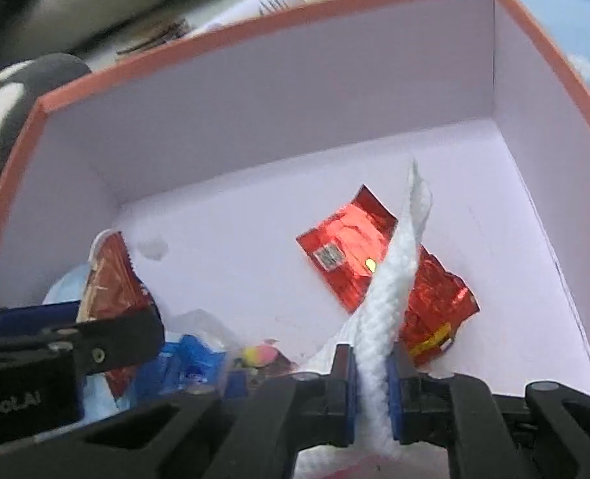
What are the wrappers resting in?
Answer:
They are resting in an open box with a pale inside.
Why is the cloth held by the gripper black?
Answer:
The cloth in the gripper is white, not black.
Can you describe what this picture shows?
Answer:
A black robot gripper holds a white textured cloth over an open pale box with an orange-pink rim, which has a shiny red packet and other small wrappers inside.
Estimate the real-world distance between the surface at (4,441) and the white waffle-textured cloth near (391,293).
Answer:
about 11.7 centimeters
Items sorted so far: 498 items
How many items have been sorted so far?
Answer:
498 items
